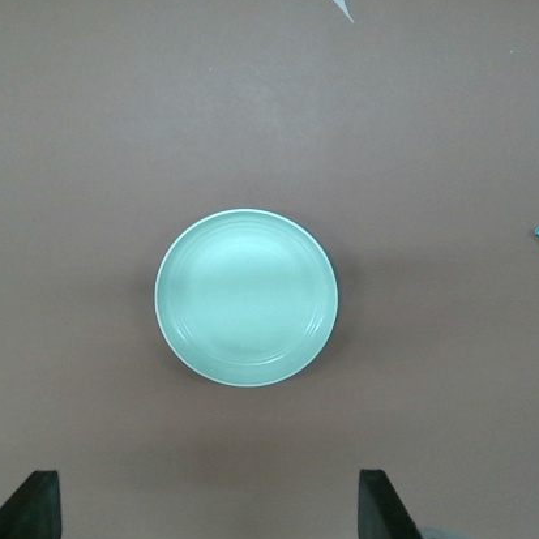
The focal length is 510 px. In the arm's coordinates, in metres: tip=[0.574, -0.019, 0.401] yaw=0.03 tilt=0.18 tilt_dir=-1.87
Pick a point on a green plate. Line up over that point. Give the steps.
Green plate: at (246, 299)
Going straight down, the gripper lands at: (253, 254)
Gap right in the image ≈ -0.010 m
Gap up in the image ≈ -0.051 m
Image right, in the arm's axes = (cos(yaw), sin(yaw)) = (cos(0.03), sin(0.03)) = (1.000, 0.030)
Image up, in the arm's axes = (-sin(yaw), cos(yaw)) = (-0.030, 1.000)
Move = gap right × image right + gap up × image up = -0.010 × (1.000, 0.030) + (-0.051) × (-0.030, 1.000) = (-0.008, -0.051) m
Goal = tip + move = (0.574, -0.019) + (-0.008, -0.051) = (0.566, -0.070) m
Length of the move = √((-0.008)² + (-0.051)²) = 0.052 m
Lined up to begin with (within 0.02 m)? 0.052 ≥ 0.02, so no
